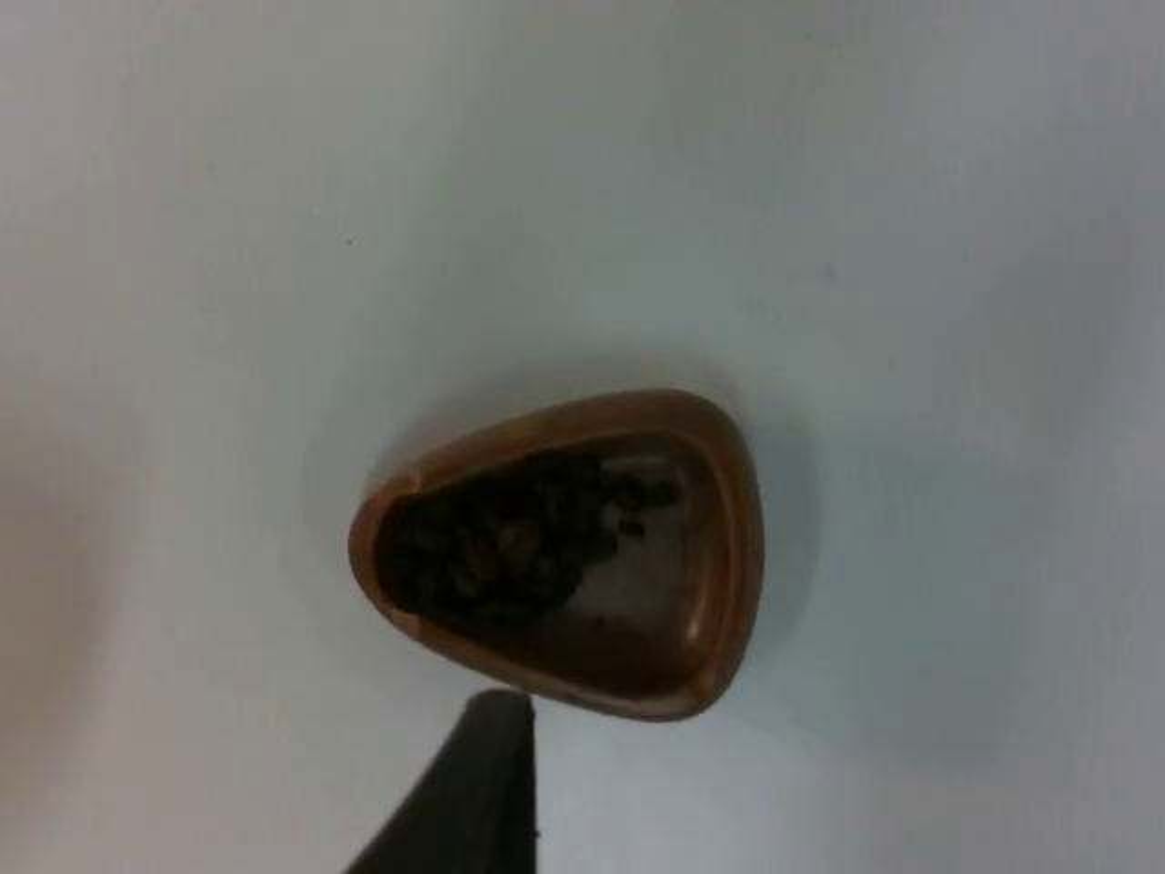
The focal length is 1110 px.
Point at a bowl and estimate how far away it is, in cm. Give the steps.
Position in the image: (648, 638)
Edges: (350, 555), (761, 555)
Size in the image = 761 - 350 = 411 px
Actual size: about 9.5 cm
Distance = focal length * actual size / size in the image = 1110 * 9.5 / 411 = 25.7 cm
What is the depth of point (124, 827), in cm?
28.1
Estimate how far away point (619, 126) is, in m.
0.270
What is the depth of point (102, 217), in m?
0.274
